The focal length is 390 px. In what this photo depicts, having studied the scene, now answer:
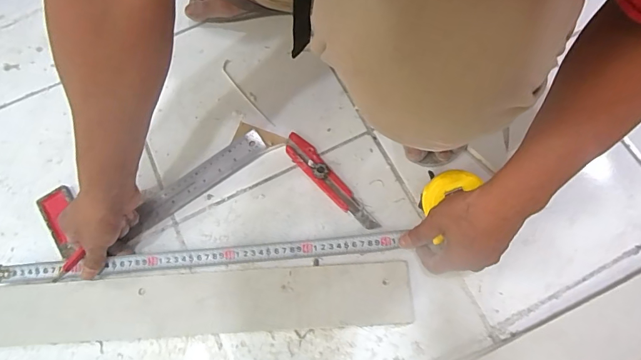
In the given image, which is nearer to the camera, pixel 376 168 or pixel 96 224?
pixel 96 224

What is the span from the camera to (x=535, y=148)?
14.63 inches

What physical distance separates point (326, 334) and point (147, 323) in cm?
21.9

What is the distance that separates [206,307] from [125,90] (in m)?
0.272

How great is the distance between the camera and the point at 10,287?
50.2cm

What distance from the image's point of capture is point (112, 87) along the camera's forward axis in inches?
14.12

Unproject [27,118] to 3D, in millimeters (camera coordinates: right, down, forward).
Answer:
(-434, -92, 587)

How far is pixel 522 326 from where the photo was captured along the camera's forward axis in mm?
469

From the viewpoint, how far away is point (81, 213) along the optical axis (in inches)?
16.94

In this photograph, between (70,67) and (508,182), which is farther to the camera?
(508,182)

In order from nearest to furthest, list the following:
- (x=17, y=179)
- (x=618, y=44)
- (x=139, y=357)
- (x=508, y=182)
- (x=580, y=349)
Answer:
1. (x=618, y=44)
2. (x=508, y=182)
3. (x=580, y=349)
4. (x=139, y=357)
5. (x=17, y=179)

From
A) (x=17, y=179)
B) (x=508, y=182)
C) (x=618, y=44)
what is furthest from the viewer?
(x=17, y=179)

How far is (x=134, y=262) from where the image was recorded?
500mm

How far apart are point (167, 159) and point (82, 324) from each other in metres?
0.230

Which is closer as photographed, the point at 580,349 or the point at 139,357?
the point at 580,349

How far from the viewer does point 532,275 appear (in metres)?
0.485

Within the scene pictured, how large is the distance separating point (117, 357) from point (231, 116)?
0.341 m

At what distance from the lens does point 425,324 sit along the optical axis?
1.547 feet

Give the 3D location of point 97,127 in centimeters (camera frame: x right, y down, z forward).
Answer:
(-21.1, -5.0, 37.6)

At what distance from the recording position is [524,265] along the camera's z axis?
0.487 metres

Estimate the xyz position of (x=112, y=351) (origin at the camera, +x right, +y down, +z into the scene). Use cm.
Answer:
(-25.1, 20.7, 48.3)

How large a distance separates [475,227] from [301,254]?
211mm

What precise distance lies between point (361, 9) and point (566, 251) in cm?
45.0
